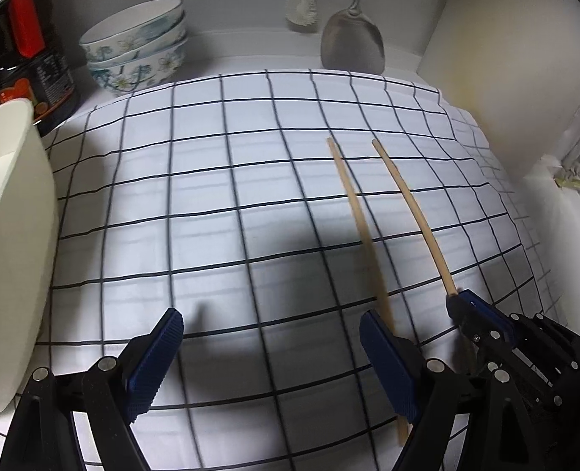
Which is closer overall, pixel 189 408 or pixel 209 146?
pixel 189 408

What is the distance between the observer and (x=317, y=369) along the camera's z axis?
0.127 meters

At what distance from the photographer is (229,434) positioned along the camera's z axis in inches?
4.03

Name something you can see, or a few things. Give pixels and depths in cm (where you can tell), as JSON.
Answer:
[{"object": "white bowl", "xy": [14, 256]}, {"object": "dark sauce bottle", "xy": [27, 53]}, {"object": "checked cloth", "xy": [209, 197], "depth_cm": 17.1}, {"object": "cream board", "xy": [504, 58]}, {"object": "metal spatula", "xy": [352, 45], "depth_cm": 24.2}, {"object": "brush", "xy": [304, 11]}]

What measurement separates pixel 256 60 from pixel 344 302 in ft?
1.069

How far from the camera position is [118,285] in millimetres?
130

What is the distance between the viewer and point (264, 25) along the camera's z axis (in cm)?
27.2

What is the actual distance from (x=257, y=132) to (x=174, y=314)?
0.166 metres

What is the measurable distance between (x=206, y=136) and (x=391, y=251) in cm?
17.1

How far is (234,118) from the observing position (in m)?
0.210

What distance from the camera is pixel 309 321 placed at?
0.462 ft

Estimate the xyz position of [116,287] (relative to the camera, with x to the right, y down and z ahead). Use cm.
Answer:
(-10.4, 3.1, 12.9)

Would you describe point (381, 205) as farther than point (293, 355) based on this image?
Yes

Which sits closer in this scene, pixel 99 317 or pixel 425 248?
pixel 99 317

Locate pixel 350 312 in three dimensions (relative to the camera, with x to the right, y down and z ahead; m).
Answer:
(0.037, 0.045, 0.147)

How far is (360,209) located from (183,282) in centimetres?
13.0

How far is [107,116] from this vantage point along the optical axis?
0.185m

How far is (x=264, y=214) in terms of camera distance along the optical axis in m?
0.170
